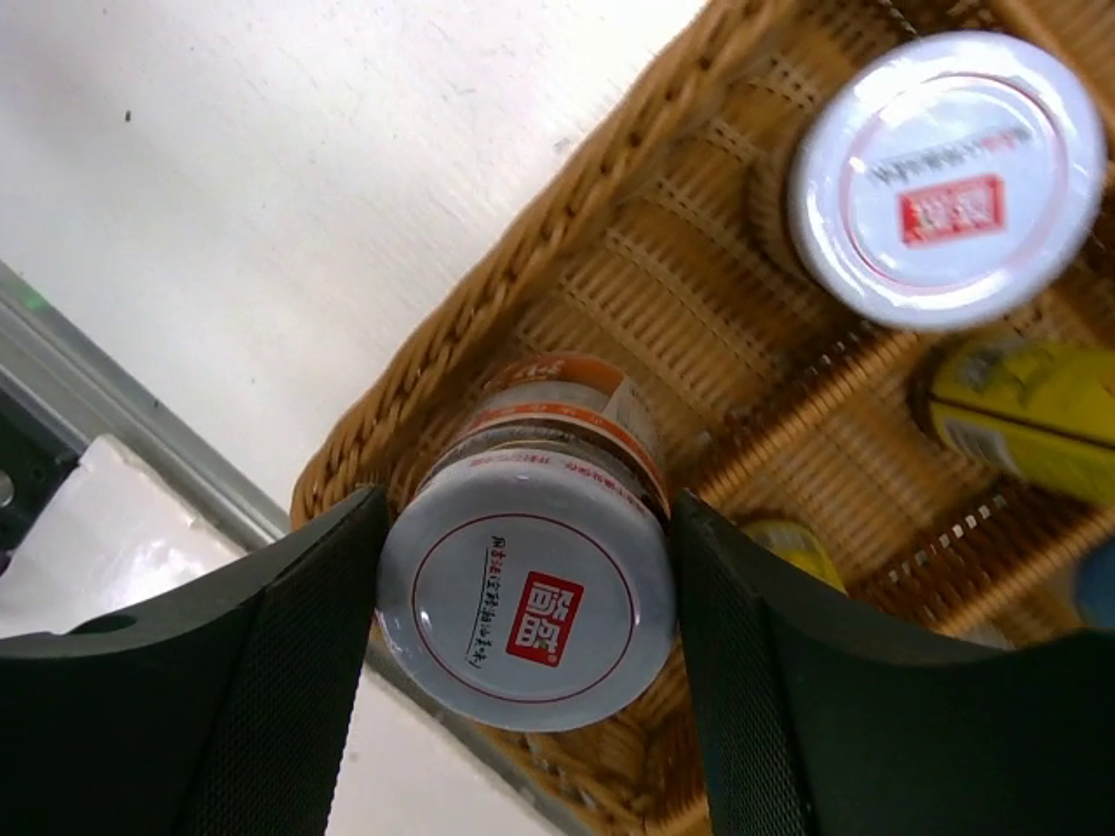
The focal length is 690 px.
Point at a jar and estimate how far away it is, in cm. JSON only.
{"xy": [1020, 404], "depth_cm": 18.8}
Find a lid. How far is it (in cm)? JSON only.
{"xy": [946, 182], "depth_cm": 14.6}
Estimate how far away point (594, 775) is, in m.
0.265
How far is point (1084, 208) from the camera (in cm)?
14.3
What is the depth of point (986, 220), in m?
0.147
